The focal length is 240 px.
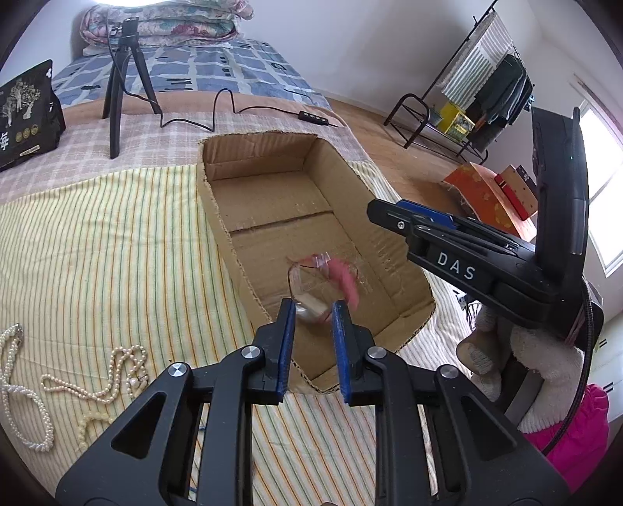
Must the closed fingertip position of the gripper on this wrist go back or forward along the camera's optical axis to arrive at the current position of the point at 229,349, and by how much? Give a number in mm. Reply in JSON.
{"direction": "forward", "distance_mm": 47}

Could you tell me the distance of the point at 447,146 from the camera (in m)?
2.299

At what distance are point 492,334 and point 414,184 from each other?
1.363 meters

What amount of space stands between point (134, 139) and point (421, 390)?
1.344 ft

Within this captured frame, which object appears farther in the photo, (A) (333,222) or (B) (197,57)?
(B) (197,57)

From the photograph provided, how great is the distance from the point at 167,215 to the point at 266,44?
4.345 ft

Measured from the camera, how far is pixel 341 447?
0.160m

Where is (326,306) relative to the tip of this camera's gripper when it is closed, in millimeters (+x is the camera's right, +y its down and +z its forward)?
(14, 24, 100)

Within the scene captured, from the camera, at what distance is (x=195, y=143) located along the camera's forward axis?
29.9 cm

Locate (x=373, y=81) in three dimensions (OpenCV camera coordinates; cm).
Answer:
(49.1, -132.4, 156.8)

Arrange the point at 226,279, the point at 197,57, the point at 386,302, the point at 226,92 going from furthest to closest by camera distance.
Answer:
the point at 197,57 > the point at 226,92 > the point at 386,302 > the point at 226,279

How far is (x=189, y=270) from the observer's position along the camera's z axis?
20.0cm

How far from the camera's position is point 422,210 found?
171 millimetres

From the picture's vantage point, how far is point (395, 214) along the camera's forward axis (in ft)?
0.521

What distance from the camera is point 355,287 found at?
0.255 metres

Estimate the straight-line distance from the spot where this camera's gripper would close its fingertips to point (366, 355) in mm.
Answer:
58

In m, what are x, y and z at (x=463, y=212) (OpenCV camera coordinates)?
(1.028, -0.226, 1.387)

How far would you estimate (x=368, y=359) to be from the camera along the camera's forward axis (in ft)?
0.243

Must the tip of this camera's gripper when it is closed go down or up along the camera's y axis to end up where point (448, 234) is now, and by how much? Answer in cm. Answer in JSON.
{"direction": "up", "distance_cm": 4.0}

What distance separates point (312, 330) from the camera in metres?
0.214

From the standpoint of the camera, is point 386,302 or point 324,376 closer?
point 324,376

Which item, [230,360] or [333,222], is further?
[333,222]

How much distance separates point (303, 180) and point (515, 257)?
0.281 meters

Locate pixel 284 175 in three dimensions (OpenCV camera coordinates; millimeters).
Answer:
(-38, -96, 317)

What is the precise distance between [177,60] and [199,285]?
2.559 feet

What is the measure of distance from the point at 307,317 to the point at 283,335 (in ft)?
0.443

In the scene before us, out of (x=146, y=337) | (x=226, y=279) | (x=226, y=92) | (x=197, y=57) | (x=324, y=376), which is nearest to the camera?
(x=146, y=337)
